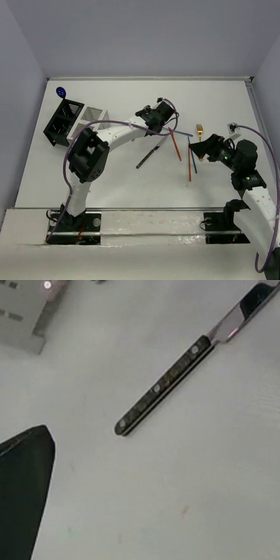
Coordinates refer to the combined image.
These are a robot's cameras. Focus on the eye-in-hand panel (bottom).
Could you tell me how far apart the spot at x=224, y=421 and the silver knife at x=222, y=323 really are?
A. 15.7 centimeters
B. 7.2 centimeters
Answer: B
Could you tell me how far apart the spot at x=60, y=373 and the spot at x=250, y=367 really are?
A. 16.2 centimeters
B. 24.5 centimeters
C. 37.1 centimeters
Answer: B
Could you tell me how far apart the spot at x=162, y=310 and the spot at x=152, y=400 really are?
A. 7.9 centimeters
B. 15.9 centimeters
Answer: A
